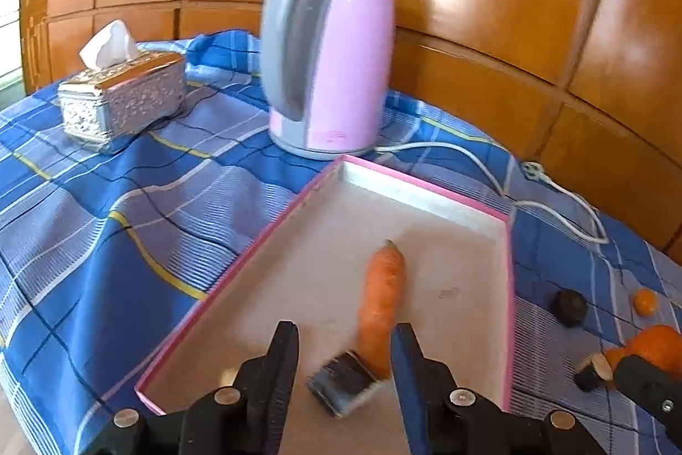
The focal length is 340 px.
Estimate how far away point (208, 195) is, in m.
0.310
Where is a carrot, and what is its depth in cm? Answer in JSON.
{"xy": [382, 299], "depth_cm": 22.0}
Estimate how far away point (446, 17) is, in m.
0.425
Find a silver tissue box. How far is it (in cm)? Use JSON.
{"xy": [124, 100], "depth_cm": 32.9}
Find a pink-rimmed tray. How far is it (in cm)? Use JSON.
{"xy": [505, 299], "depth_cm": 24.1}
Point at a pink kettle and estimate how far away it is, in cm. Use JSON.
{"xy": [329, 61], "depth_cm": 31.5}
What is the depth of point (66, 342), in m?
0.168
